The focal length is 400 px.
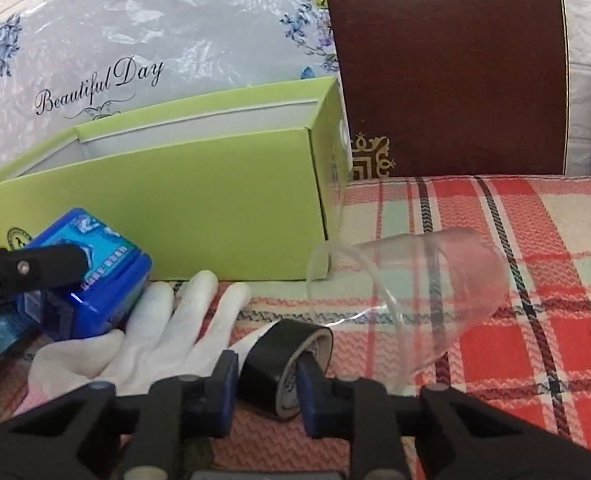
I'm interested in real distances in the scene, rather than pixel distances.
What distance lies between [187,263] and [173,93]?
0.637 ft

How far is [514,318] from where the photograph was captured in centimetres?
18.3

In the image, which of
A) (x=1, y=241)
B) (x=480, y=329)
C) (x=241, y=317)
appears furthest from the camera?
(x=1, y=241)

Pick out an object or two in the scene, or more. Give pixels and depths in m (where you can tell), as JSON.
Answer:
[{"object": "clear plastic cup", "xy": [418, 301]}, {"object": "black tape roll", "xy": [283, 364], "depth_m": 0.126}, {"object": "white glove", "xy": [165, 328], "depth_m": 0.213}]

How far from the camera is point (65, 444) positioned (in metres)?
0.056

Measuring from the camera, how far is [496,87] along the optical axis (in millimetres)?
307

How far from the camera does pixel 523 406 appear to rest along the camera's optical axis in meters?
0.140

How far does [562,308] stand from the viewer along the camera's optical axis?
0.180 meters

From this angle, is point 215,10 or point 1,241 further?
point 215,10

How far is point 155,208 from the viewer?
22.6 cm

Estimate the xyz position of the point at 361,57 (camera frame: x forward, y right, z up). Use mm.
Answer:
(319, 58, 154)

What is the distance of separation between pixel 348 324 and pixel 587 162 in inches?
13.27

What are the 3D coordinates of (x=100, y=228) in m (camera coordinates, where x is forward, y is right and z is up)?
(0.209, -0.108, 0.008)

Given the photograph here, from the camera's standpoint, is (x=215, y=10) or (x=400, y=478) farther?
(x=215, y=10)

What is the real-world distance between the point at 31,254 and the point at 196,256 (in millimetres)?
116

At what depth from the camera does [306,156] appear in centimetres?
19.4

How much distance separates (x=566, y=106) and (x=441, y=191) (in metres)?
0.160

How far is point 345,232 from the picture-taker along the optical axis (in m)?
0.279
